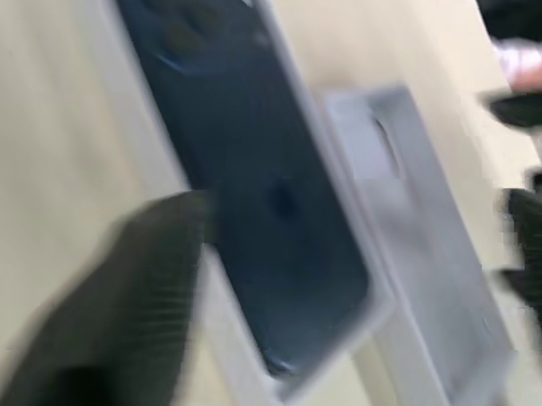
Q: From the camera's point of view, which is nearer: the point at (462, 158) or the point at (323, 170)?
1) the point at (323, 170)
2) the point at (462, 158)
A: 1
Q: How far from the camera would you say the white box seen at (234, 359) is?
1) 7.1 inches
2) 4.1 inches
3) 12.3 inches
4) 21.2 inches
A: 1
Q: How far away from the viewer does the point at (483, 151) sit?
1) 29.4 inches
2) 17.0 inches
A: 2
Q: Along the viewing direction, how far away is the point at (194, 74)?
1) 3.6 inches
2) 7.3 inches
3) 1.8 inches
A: 2
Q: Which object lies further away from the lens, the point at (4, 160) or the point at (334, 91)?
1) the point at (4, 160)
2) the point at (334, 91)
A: 2
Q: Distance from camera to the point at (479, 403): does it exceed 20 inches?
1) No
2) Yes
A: 1
